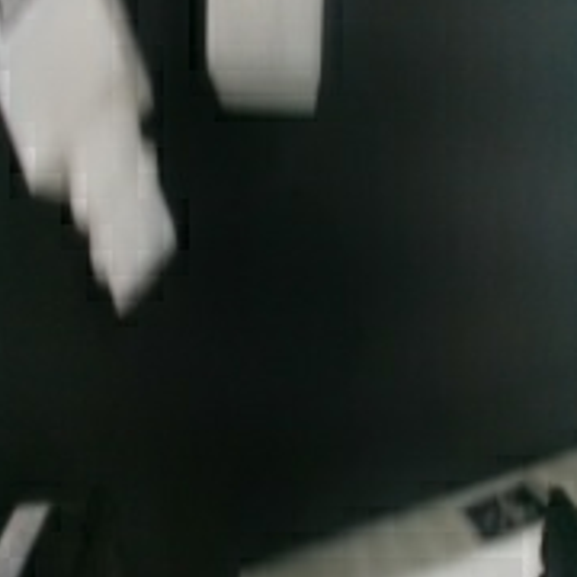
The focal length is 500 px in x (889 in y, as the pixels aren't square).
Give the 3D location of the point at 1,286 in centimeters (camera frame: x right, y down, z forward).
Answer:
(-9.2, 0.0, 16.4)

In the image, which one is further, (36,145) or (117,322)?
(117,322)

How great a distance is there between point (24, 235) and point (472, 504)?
0.502 ft

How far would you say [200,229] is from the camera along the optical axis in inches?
6.47

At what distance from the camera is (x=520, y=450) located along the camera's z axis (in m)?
0.166

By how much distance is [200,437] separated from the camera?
0.165 meters

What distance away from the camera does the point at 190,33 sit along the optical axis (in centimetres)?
16.3

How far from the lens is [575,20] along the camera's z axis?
16.4cm

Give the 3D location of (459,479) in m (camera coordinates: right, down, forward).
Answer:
(0.056, 0.035, 0.166)

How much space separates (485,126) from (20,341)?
6.11 inches

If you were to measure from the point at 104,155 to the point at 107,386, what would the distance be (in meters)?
0.047

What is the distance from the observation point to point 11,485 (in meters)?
0.165

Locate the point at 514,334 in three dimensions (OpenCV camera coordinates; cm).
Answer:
(7.4, 0.9, 16.6)

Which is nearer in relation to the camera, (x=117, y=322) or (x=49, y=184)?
(x=49, y=184)

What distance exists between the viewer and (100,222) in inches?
5.57

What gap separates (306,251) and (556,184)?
0.083 meters

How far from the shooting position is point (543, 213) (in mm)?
165

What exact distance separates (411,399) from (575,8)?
3.53 inches

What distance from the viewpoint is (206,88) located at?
0.537ft

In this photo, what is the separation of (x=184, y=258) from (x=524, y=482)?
0.118 meters
